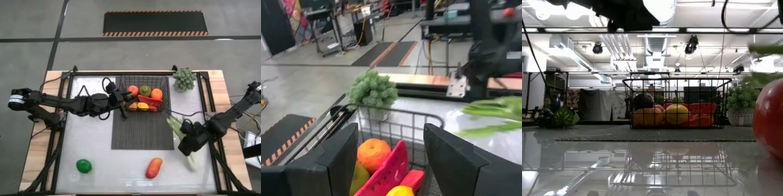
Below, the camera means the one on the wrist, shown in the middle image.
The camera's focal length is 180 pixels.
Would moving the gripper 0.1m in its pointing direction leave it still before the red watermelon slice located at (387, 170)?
yes
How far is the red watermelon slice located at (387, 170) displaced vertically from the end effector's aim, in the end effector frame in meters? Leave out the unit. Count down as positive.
0.172
